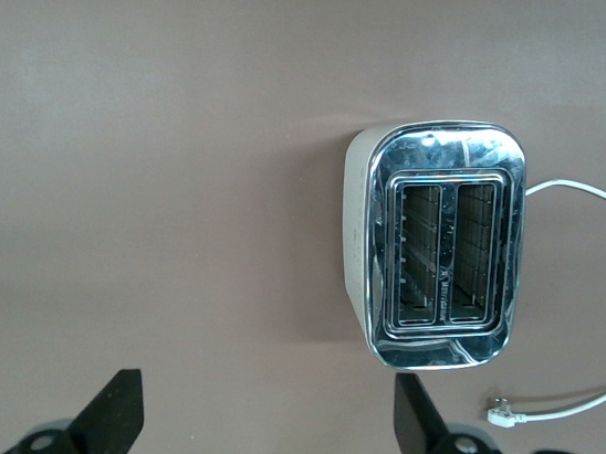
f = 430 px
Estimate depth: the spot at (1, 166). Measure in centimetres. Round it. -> roughly 54 cm
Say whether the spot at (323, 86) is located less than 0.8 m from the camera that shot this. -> yep
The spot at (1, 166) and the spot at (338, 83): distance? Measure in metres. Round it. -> roughly 0.45 m
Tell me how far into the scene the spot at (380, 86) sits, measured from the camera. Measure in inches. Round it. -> roughly 22 in
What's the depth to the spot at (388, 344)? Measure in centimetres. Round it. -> roughly 43 cm
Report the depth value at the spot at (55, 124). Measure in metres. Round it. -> roughly 0.54 m
